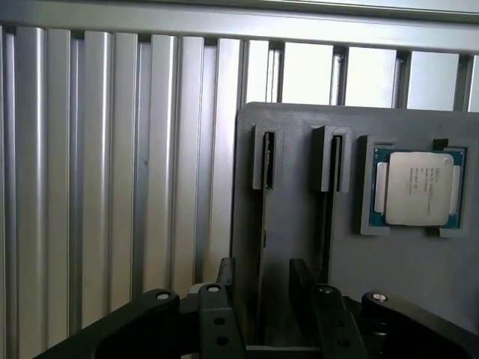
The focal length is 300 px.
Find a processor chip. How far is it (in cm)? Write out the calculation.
Pixel: (415, 188)
Edge pixels: (416, 225), (422, 151)
Size in pixels = √((422 - 416)² + (225 - 151)²) = 74 px
Physical size ≈ 4.2 cm
Distance = focal length · physical size / size in pixels = 300 · 4.2 / 74 = 17.0 cm
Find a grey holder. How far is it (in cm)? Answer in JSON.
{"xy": [292, 225], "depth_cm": 18.0}
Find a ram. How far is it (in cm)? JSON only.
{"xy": [263, 225], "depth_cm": 17.0}
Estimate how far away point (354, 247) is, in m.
0.18
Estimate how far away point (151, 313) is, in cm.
9.1
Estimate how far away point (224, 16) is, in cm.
17.7
